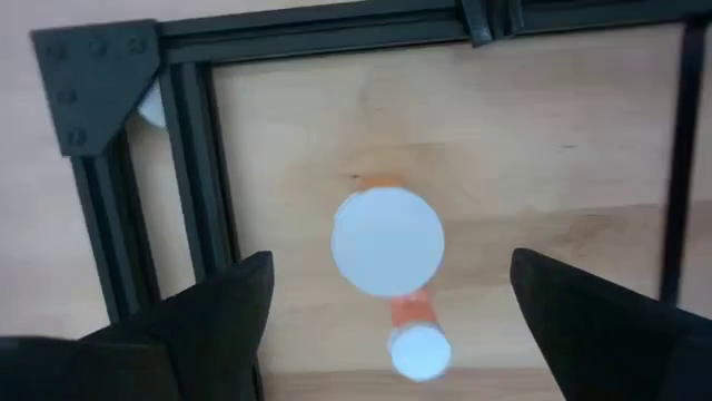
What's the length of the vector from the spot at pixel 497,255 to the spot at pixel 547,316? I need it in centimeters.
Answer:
Straight line: 12.7 centimeters.
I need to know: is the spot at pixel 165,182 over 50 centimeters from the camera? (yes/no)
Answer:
No
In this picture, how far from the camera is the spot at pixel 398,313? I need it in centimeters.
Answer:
It's 17.7 centimeters away.
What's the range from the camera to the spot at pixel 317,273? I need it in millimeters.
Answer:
The camera is 215 millimeters from the spot at pixel 317,273.
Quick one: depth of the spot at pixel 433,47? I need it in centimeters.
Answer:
Looks like 18.8 centimeters.
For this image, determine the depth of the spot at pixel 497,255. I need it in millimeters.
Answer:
It's roughly 211 millimeters from the lens.
